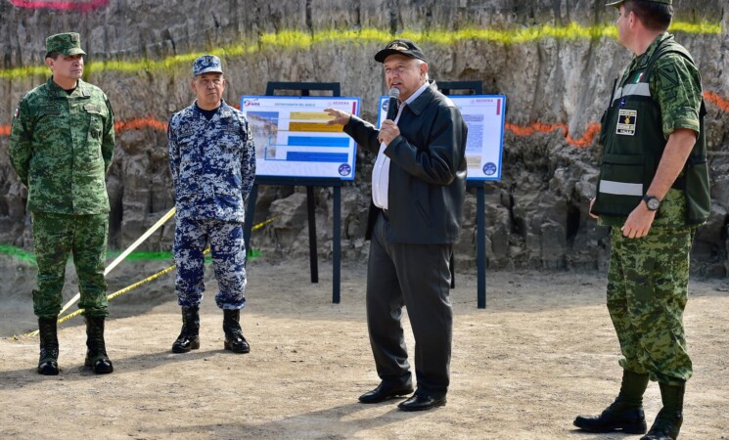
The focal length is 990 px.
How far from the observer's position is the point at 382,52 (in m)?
5.15

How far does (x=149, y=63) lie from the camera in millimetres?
12734

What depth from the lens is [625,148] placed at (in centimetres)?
453

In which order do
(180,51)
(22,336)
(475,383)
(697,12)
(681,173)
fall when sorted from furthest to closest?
1. (180,51)
2. (697,12)
3. (22,336)
4. (475,383)
5. (681,173)

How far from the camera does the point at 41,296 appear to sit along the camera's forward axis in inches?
252

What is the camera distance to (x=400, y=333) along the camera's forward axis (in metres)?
5.52

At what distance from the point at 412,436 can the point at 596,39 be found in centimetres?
708

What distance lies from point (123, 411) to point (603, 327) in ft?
13.1

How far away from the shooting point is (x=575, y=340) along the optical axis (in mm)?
7363

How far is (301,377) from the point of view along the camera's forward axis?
6270 mm

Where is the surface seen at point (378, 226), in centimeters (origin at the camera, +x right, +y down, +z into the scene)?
(8, 4, 543)

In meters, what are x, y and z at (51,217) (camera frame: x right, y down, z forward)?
(-2.00, -0.02, 6.30)

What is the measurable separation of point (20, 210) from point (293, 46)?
15.4 feet

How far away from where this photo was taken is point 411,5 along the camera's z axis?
445 inches

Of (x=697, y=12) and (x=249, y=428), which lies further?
(x=697, y=12)

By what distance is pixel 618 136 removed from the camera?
179 inches

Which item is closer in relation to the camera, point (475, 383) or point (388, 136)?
point (388, 136)

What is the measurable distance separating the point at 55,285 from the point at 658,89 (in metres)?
4.00

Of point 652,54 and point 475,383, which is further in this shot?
point 475,383

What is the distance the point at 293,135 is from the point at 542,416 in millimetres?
4980

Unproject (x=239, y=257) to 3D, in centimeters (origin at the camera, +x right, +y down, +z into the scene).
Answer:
(-89, 27, 703)

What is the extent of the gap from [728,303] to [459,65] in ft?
13.8

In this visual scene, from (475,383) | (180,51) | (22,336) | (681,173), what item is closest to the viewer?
(681,173)
